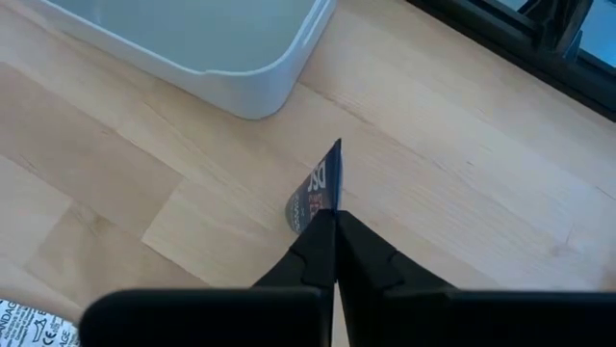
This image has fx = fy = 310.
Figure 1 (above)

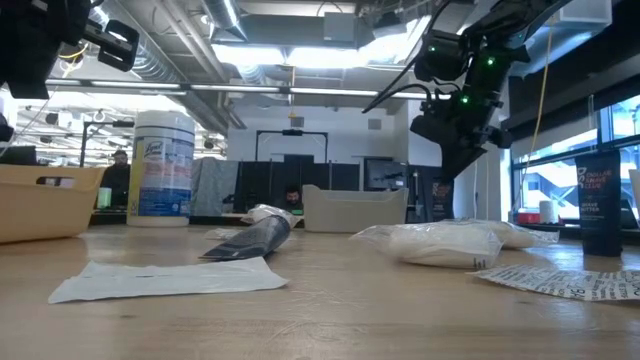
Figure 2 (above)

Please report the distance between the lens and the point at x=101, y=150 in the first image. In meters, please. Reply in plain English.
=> Roughly 0.197 m from the viewpoint.
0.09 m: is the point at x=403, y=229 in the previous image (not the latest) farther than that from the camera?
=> yes
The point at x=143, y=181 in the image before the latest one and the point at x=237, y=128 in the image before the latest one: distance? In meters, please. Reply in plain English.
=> Close to 0.067 m.
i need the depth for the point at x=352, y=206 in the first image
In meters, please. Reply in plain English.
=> Looks like 0.203 m.
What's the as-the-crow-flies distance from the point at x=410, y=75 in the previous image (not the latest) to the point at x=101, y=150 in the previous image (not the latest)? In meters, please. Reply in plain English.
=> 0.213 m
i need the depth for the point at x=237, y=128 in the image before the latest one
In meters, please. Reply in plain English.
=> 0.206 m or so.
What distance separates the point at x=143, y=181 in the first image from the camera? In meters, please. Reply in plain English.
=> Looks like 0.196 m.
